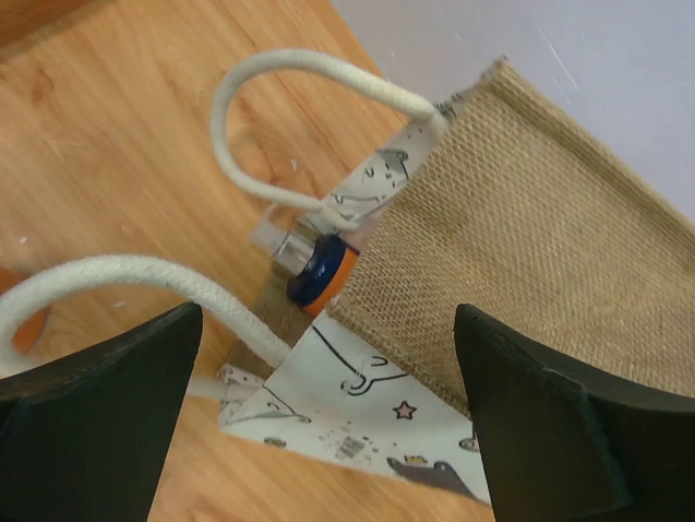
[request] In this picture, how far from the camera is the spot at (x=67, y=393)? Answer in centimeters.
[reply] Roughly 7.8 cm
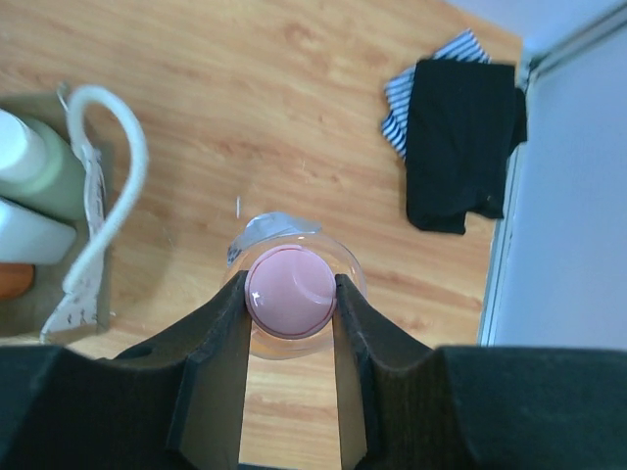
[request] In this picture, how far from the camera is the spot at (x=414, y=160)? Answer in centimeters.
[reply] Roughly 51.6 cm
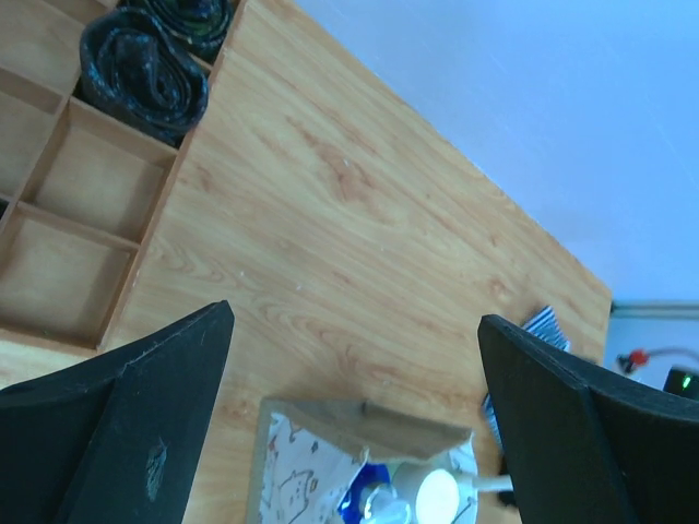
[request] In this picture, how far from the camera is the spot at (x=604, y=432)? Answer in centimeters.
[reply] Roughly 7.3 cm
